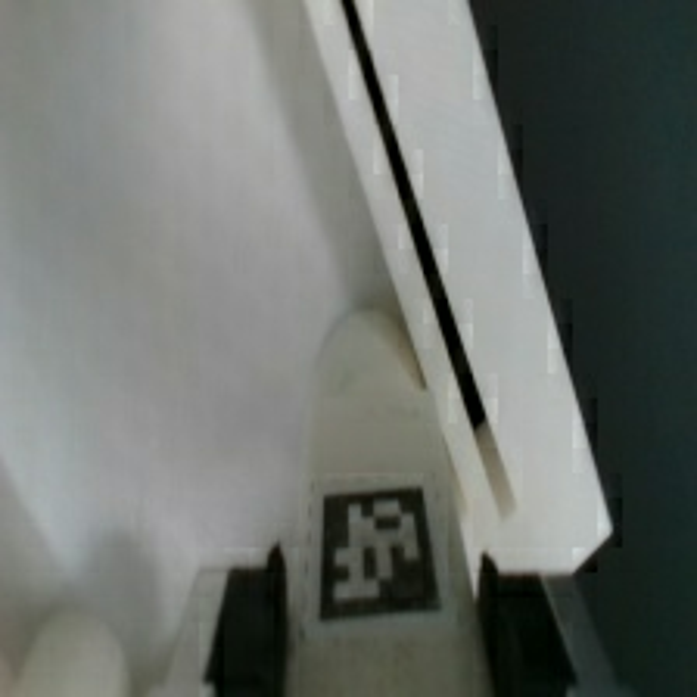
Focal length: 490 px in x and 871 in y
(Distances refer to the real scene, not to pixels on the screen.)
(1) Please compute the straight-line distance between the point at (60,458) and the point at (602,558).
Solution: 0.178 meters
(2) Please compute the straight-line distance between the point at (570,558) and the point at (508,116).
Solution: 0.071 meters
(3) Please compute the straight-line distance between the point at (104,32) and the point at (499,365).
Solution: 0.112 meters
